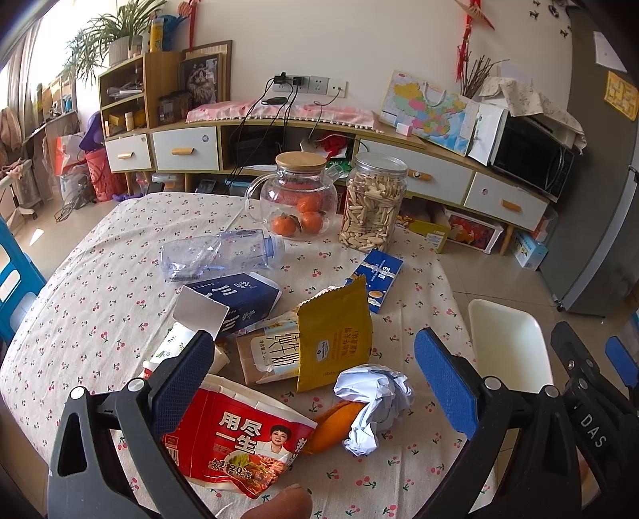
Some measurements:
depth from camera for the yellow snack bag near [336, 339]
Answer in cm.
20.5 cm
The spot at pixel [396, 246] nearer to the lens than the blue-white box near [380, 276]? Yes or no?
no
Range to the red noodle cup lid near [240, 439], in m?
0.154 m
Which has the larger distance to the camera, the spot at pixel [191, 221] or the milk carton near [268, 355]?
the spot at pixel [191, 221]
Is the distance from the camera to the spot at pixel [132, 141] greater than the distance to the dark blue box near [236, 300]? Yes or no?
yes
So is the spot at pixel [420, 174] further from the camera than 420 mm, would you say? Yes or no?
yes
